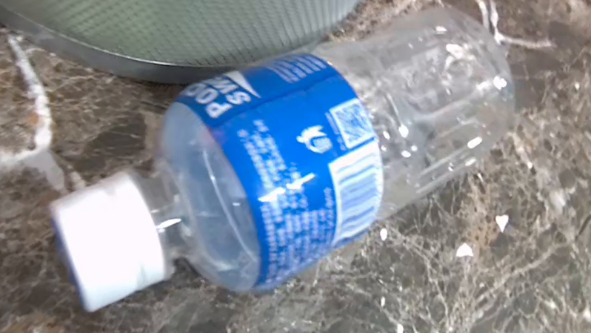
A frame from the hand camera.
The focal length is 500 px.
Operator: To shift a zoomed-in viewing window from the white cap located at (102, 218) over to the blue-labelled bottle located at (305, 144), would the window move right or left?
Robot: Right.
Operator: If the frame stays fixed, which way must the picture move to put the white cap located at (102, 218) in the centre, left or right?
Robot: Right.
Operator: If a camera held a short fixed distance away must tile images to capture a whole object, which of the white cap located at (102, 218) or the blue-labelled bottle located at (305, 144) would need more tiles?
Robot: The blue-labelled bottle.
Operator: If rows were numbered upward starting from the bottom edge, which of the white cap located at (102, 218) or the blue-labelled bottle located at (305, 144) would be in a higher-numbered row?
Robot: The blue-labelled bottle.
